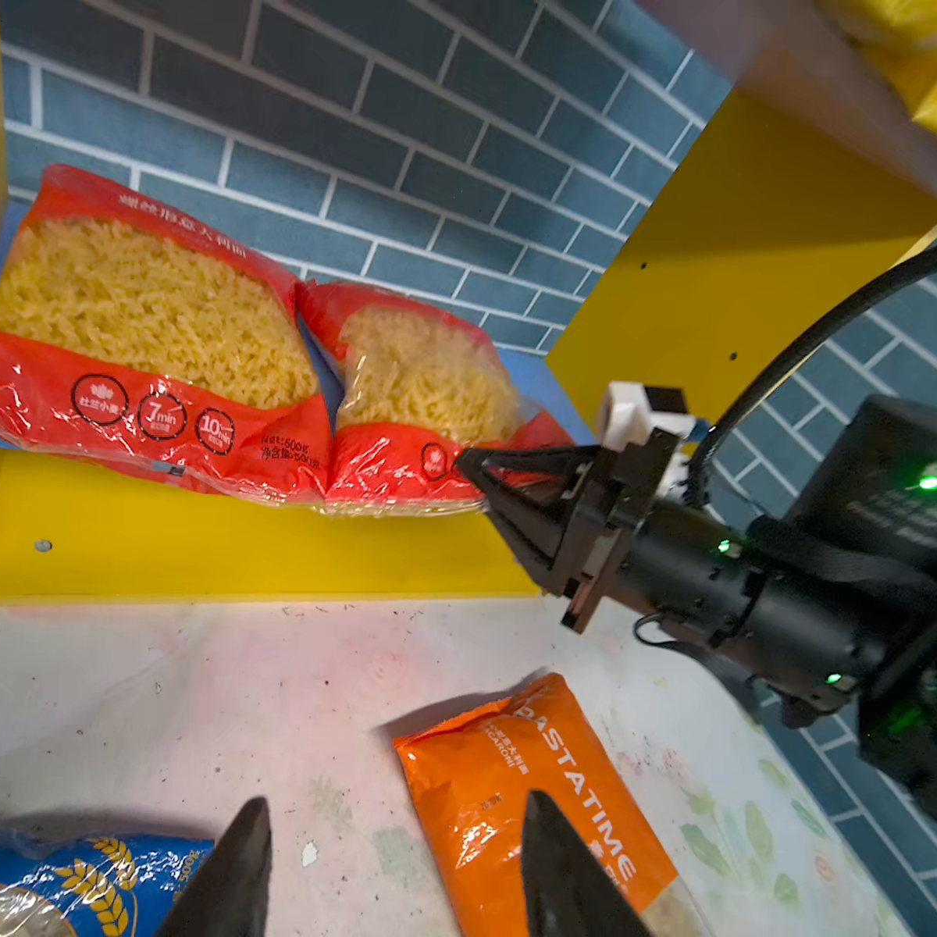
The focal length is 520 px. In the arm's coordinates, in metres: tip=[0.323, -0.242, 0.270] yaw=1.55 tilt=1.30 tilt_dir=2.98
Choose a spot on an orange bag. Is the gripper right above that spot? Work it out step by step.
Orange bag: pixel (525, 743)
Where the gripper would land: below the image
Error right in the image ≈ 0.217 m
Error up in the image ≈ 0.136 m
Image right, in the arm's axes = (cos(yaw), sin(yaw)) = (cos(1.55), sin(1.55)) = (0.021, 1.000)
Image up, in the arm's axes = (-sin(yaw), cos(yaw)) = (-1.000, 0.021)
Move = error right · image right + error up · image up = 0.217 · (0.021, 1.000) + 0.136 · (-1.000, 0.021) = (-0.131, 0.220) m
Goal = tip + move = (0.323, -0.242) + (-0.131, 0.220) = (0.192, -0.022) m
Distance to move = √((-0.131)² + 0.220²) = 0.256 m
Lined up (within 0.02 m)? 0.256 ≥ 0.02, so no
